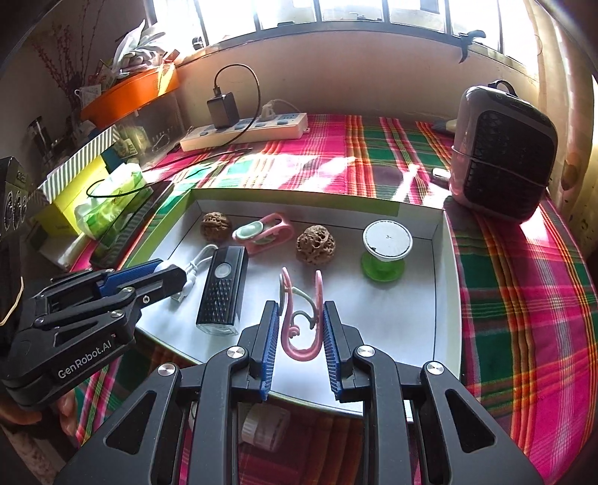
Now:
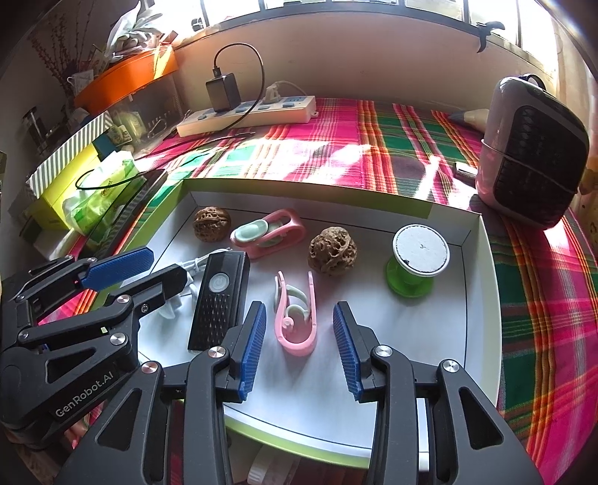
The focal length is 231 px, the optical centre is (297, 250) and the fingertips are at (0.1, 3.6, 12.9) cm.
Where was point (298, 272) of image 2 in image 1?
[288, 264]
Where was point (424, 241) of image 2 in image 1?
[390, 232]
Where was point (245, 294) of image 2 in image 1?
[244, 280]
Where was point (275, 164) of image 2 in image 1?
[270, 176]
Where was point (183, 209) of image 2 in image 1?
[190, 215]
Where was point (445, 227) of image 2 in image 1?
[414, 224]
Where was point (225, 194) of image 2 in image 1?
[227, 202]
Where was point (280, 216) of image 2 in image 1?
[273, 218]
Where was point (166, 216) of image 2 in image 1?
[175, 221]
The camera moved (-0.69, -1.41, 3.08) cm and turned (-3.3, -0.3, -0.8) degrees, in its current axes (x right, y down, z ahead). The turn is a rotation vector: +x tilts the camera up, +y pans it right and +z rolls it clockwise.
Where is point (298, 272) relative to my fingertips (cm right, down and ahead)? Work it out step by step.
Same point in image 1: (288, 264)
Lens distortion: small
Corrected for the turn = (288, 264) rotated by (3.3, 0.3, 0.8) degrees = (289, 251)
Shift in y = 251 - 272 = -21 px
Pixels from centre = 251 - 250 = 1 px
Depth = (focal length × move down - pixels from centre × move ahead) / shift = (231 × (-1.41) - 1 × 3.08) / (-21) = (-325.71 - 3.08) / (-21) = -328.79 / (-21) = 15.7 cm
Right of the camera = (x - centre x) × depth / focal length = (298 - 297) × 15.7 / 231 = 0.1 cm
Down from the camera = (y - centre y) × depth / focal length = (272 - 250) × 15.7 / 231 = 1.5 cm
From the fingertips = (right, down, depth) - fingertips = (0.1, 1.5, 15.7) - (0.1, 3.6, 12.9) = (0.0, -2.1, 2.8) cm
Is that point where the fingertips would close? no
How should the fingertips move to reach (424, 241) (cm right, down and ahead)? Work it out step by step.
Same point in image 1: (390, 232)
Lens distortion: too large to triangulate
Depth by eye ≈ 11.2 cm
Right of the camera ≈ 7.0 cm
Down from the camera ≈ -0.5 cm
From the fingertips = (right, down, depth) - fingertips = (7.0, -0.5, 11.2) - (0.1, 3.6, 12.9) = (6.9, -4.1, -1.7) cm
Is that point where the fingertips would close? no
